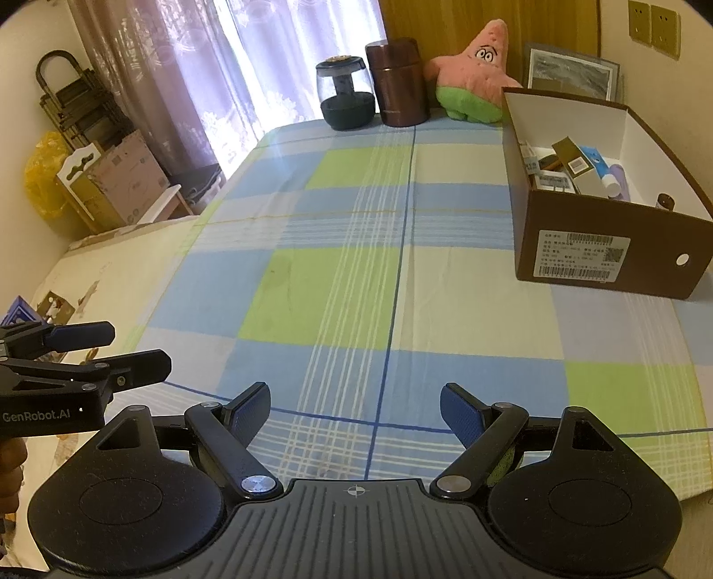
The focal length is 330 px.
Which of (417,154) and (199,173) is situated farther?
(199,173)

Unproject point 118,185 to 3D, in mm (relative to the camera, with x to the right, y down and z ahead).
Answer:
(-1173, -615, 1264)

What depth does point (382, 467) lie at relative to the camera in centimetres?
25.4

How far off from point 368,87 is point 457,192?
37.8 cm

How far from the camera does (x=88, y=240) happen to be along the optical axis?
138.1 cm

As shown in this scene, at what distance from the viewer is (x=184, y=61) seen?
1257 mm

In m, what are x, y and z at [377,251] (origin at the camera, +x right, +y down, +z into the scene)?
(0.027, -0.071, 0.412)

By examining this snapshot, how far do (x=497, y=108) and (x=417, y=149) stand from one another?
196 millimetres

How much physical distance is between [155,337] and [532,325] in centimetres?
46.4

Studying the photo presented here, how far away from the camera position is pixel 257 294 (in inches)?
16.10

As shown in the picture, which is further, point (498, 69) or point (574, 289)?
point (498, 69)

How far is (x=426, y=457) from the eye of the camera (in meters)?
0.252

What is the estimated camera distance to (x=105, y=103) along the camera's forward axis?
1421 millimetres

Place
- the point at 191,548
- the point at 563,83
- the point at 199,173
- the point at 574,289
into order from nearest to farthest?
the point at 191,548 < the point at 574,289 < the point at 563,83 < the point at 199,173

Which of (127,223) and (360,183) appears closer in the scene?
(360,183)

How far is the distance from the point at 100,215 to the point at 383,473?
1.831 meters

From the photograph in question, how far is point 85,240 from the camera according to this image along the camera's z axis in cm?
139.3

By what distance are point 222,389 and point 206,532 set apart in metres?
0.318

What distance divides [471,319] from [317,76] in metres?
0.611

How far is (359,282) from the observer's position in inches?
15.21

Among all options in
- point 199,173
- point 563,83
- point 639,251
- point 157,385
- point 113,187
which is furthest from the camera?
point 199,173

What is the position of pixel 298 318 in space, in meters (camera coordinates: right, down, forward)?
(-0.064, 0.010, 0.372)

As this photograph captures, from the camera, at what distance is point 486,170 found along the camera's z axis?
47.8 cm
